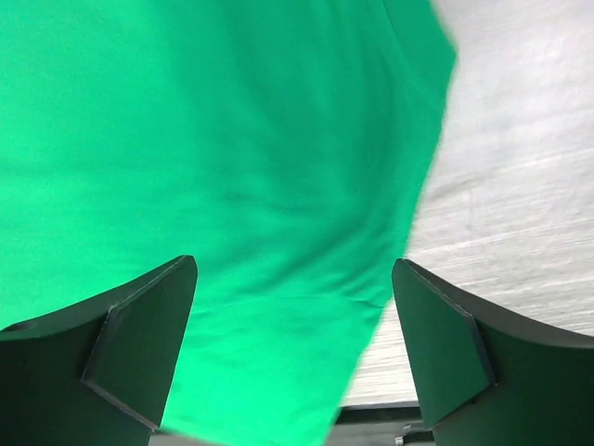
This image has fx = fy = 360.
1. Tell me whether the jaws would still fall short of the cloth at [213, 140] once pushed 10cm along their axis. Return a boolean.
false
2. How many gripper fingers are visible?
Two gripper fingers are visible.
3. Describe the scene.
A bright green cloth with soft folds is spread over a pale, streaked surface and fills much of the view. Two dark gripper fingers reach in from the lower left and lower right. A dark strip shows beyond the pale surface at the bottom.
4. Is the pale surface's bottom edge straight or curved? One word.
Straight
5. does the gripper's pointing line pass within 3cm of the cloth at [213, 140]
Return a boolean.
false
